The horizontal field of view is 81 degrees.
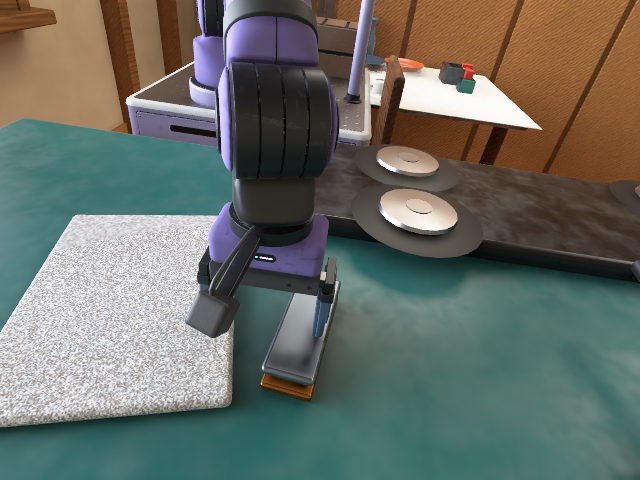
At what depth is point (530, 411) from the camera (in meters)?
0.370

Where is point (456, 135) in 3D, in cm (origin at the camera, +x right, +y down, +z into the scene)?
(103.9, -79.6, 286.3)

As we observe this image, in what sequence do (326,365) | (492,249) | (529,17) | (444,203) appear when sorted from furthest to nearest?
1. (529,17)
2. (444,203)
3. (492,249)
4. (326,365)

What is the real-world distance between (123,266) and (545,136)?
10.292 feet

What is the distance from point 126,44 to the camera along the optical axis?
2495 mm

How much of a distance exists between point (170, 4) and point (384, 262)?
11.081 feet

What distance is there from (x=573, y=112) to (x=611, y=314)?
2819 mm

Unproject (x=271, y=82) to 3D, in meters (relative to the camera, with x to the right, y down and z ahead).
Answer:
(-0.030, -0.097, 0.231)

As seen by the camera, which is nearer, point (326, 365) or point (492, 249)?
point (326, 365)

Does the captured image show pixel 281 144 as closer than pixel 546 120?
Yes

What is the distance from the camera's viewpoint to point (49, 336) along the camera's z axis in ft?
1.187

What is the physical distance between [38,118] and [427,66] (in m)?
2.395

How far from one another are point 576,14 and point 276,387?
301.5 centimetres

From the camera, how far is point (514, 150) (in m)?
2.886

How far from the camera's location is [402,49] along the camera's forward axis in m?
2.578

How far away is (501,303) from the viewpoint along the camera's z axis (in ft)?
1.613

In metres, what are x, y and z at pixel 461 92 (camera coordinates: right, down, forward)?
(0.804, -0.838, 2.136)

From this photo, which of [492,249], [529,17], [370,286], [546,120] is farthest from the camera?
[546,120]

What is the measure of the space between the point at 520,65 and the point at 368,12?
7.061ft

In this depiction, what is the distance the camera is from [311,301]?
408 mm

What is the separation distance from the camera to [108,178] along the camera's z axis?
2.059 ft

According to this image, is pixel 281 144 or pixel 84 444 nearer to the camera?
pixel 281 144

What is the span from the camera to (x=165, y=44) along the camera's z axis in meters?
3.181
